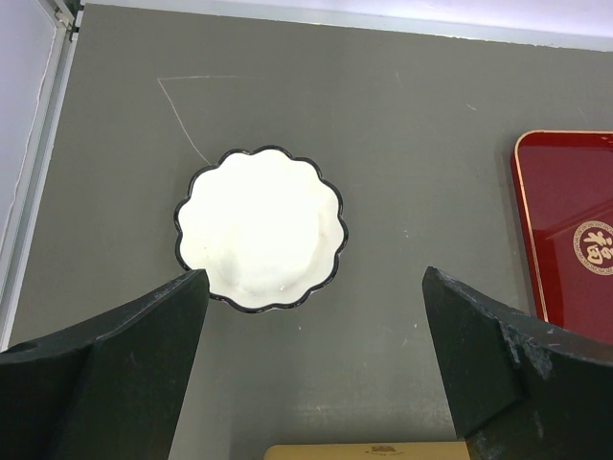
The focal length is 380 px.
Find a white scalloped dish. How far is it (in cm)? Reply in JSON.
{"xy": [259, 219], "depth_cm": 33.7}
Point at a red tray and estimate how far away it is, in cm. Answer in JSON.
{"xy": [562, 168], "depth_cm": 39.3}
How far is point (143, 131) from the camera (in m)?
0.37
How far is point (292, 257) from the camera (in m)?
0.33
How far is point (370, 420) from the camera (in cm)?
31.6
